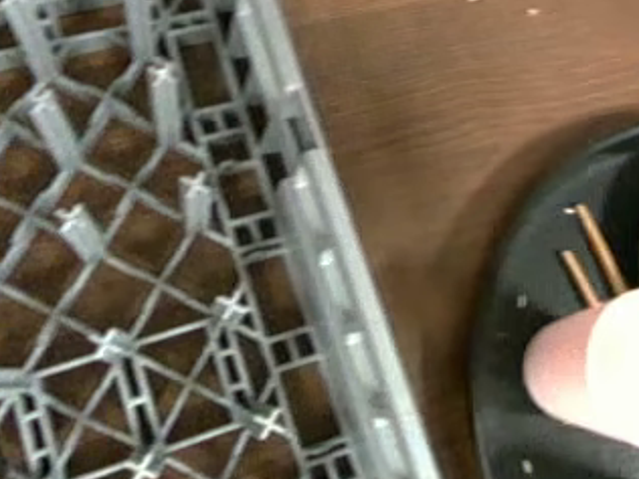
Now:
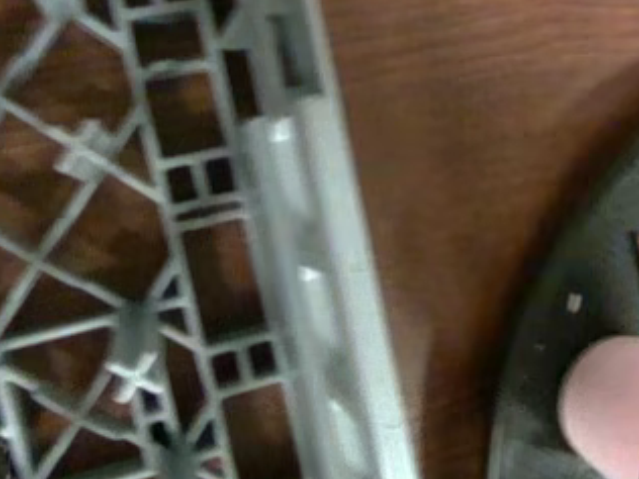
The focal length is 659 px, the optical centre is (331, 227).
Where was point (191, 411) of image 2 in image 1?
[261, 384]
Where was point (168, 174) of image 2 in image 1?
[235, 229]
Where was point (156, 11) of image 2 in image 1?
[221, 134]
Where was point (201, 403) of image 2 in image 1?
[267, 377]
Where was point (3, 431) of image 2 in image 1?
[138, 399]
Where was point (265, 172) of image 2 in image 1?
[294, 210]
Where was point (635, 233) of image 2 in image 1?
[558, 250]
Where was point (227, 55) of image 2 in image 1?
[265, 156]
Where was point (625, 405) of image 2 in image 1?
[552, 348]
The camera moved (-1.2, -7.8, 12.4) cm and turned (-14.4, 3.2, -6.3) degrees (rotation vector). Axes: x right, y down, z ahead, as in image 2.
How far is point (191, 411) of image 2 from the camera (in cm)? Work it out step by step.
Match in image 1: (261, 384)
Lens distortion: small
Corrected for the turn = (261, 384) rotated by (14.4, -3.2, 6.3) degrees = (218, 206)
Parallax in y = 206 - 411 = -205 px
Pixels from centre = 206 - 227 = -21 px
Depth = (focal length · move down - pixels from centre · move ahead) / parallax = (659 · (-7.8) - (-21) · 12.4) / (-205) = (-5140.2 - (-260.4)) / (-205) = -4879.8 / (-205) = 23.8 cm
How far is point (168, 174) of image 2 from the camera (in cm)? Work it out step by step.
Match in image 1: (235, 229)
Lens distortion: small
Corrected for the turn = (235, 229) rotated by (14.4, -3.2, 6.3) degrees = (203, 46)
Parallax in y = 46 - 174 = -128 px
Pixels from centre = 46 - 227 = -181 px
Depth = (focal length · move down - pixels from centre · move ahead) / parallax = (659 · (-7.8) - (-181) · 12.4) / (-128) = (-5140.2 - (-2244.4)) / (-128) = -2895.8 / (-128) = 22.6 cm
